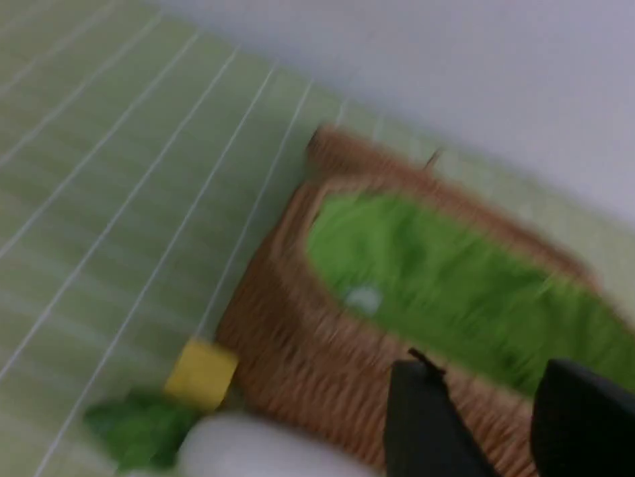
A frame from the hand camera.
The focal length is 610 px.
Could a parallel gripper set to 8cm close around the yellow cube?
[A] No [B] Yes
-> [B]
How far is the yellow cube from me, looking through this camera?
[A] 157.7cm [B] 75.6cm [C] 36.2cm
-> [C]
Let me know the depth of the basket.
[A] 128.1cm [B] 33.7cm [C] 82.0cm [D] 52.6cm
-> [B]
